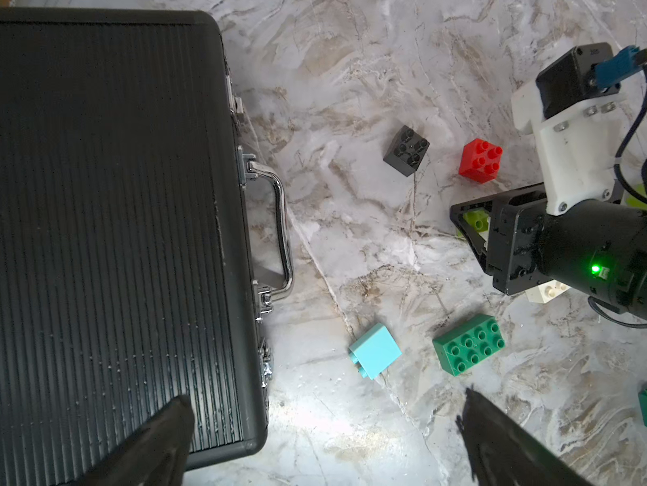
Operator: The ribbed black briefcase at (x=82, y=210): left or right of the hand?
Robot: Confirmed: left.
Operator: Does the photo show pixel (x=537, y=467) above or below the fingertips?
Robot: Pixel (x=537, y=467) appears below the fingertips in the photo.
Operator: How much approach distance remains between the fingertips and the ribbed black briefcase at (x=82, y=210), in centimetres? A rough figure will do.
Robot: 11 centimetres more.
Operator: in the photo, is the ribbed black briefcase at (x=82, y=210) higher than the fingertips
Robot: Yes.
